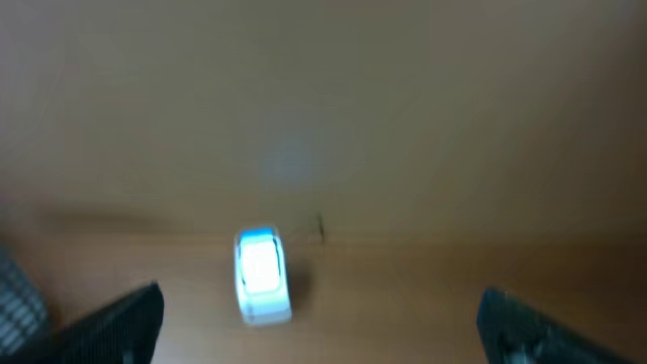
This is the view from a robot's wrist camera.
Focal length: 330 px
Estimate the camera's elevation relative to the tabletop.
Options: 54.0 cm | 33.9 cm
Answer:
54.0 cm
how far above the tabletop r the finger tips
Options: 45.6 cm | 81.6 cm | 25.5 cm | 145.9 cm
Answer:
45.6 cm
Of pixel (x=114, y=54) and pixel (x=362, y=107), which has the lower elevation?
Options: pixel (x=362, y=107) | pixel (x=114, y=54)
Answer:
pixel (x=362, y=107)
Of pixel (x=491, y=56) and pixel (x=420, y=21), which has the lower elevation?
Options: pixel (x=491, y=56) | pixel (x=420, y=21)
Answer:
pixel (x=491, y=56)
